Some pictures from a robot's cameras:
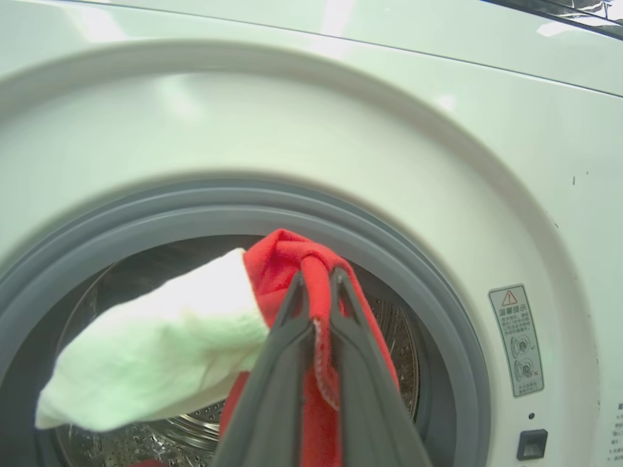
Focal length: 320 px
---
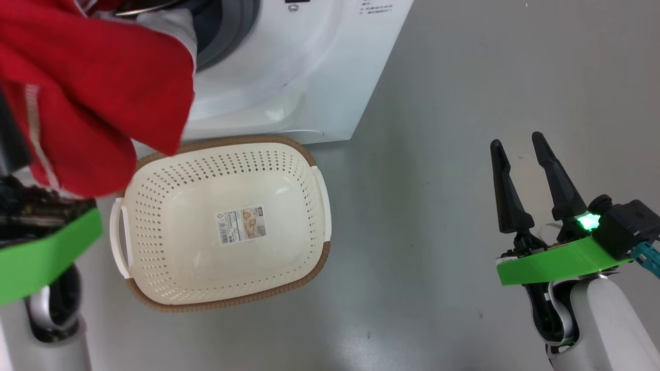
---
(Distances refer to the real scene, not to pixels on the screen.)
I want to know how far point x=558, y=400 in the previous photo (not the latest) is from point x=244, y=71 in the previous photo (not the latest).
28.8 cm

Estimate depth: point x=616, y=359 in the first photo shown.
About 19.1 cm from the camera.

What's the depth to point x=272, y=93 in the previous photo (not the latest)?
17.8 cm, roughly.

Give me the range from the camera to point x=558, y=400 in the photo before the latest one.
Estimated at 20.0 cm.

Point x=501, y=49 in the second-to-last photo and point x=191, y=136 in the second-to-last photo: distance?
Approximately 18.6 cm.

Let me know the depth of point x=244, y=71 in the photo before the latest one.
Point x=244, y=71 in the photo before the latest one sits about 17.7 cm away.

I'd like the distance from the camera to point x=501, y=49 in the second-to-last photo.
Roughly 18.5 cm from the viewpoint.

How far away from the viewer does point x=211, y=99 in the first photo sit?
About 17.5 cm from the camera.

